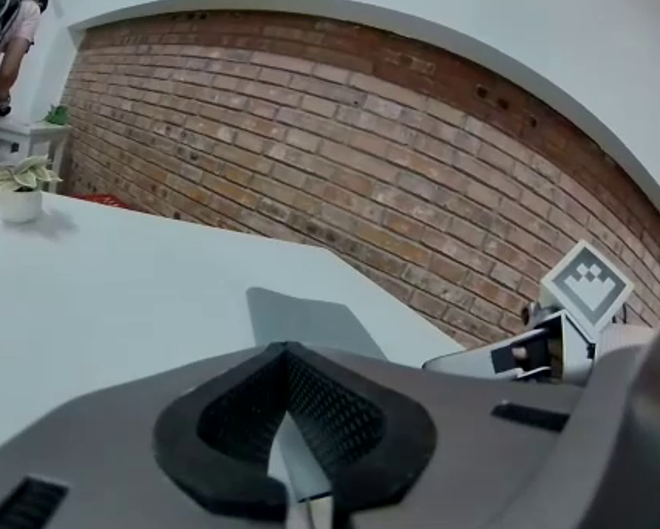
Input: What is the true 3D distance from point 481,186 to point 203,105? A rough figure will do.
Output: around 94 centimeters
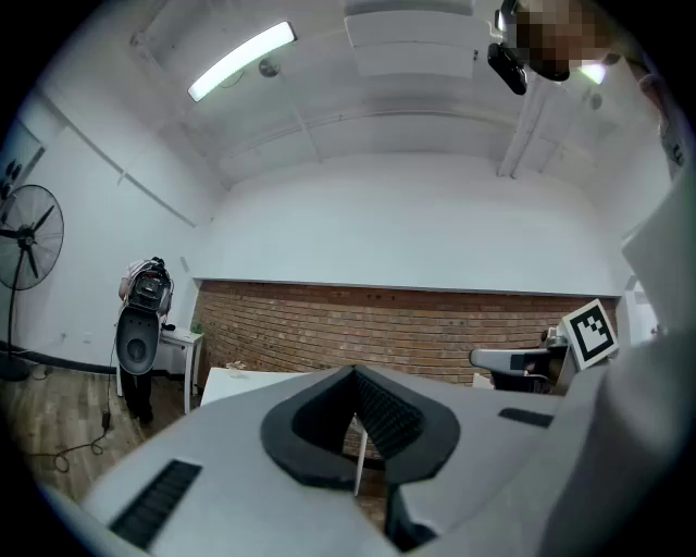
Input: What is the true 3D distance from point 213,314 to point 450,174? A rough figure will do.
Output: around 302 centimeters
